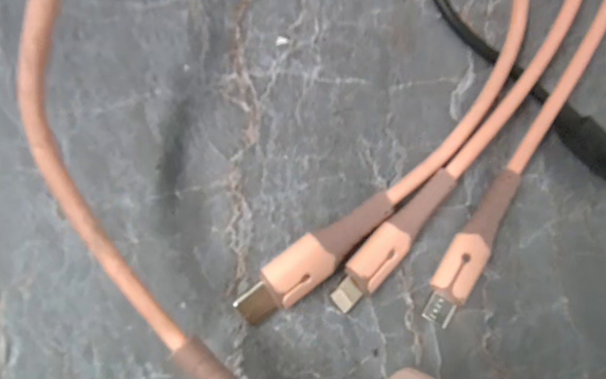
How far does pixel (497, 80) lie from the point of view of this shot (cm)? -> 12.2 cm
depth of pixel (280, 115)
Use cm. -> 11.6 cm
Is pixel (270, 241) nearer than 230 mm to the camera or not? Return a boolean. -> true
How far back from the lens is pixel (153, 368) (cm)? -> 10.3 cm
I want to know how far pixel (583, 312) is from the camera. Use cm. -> 12.3 cm
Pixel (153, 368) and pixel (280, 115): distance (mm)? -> 58 mm
